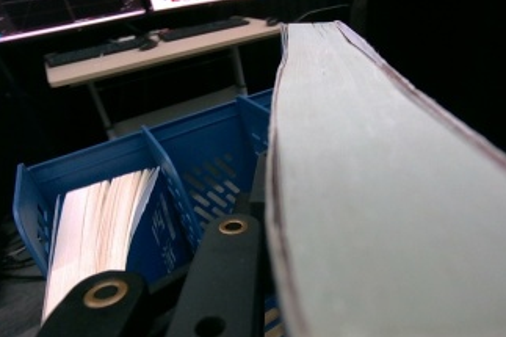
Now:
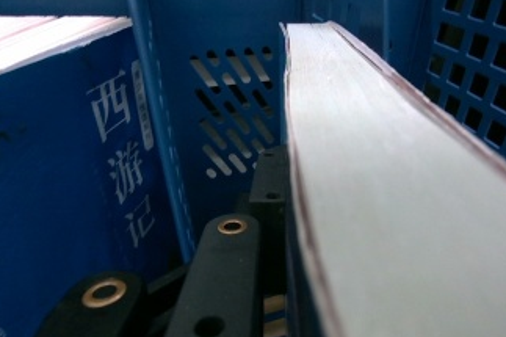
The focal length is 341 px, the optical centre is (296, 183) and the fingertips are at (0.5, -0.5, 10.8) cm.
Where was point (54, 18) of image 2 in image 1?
[106, 181]
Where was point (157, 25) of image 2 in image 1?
[170, 155]
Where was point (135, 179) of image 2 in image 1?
[172, 259]
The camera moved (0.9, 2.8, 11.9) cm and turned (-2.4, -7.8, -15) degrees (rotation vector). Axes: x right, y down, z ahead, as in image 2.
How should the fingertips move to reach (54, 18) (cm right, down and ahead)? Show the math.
In image 1: (106, 181)
Lens distortion: small
Corrected for the turn = (106, 181) rotated by (2.4, 7.8, 15) degrees = (170, 127)
Disparity in x = 170 - 54 = 116 px
Pixels from centre = 170 - 296 = -126 px
Depth = (focal length * move right - pixels from centre * move ahead) / disparity = (341 * 0.9 - (-126) * 11.9) / 116 = (306.9 - (-1499.4)) / 116 = 1806.3 / 116 = 15.6 cm
Right of the camera ≈ -11.2 cm
Down from the camera ≈ -7.7 cm
Offset = (right, down, depth) - fingertips = (-11.2, -7.7, 15.6) - (0.5, -0.5, 10.8) = (-11.7, -7.2, 4.8) cm
Between the fingers? no
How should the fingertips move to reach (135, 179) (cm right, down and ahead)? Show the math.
In image 1: (172, 259)
Lens distortion: small
Corrected for the turn = (172, 259) rotated by (2.4, 7.8, 15) degrees = (210, 214)
Disparity in x = 210 - 135 = 75 px
Pixels from centre = 210 - 296 = -86 px
Depth = (focal length * move right - pixels from centre * move ahead) / disparity = (341 * 0.9 - (-86) * 11.9) / 75 = (306.9 - (-1023.4)) / 75 = 1330.3 / 75 = 17.7 cm
Right of the camera = (x - centre x) * depth / focal length = (135 - 296) * 17.7 / 341 = -8.4 cm
Down from the camera = (y - centre y) * depth / focal length = (179 - 183) * 17.7 / 341 = -0.2 cm
Offset = (right, down, depth) - fingertips = (-8.4, -0.2, 17.7) - (0.5, -0.5, 10.8) = (-8.9, 0.3, 6.9) cm
Between the fingers? no
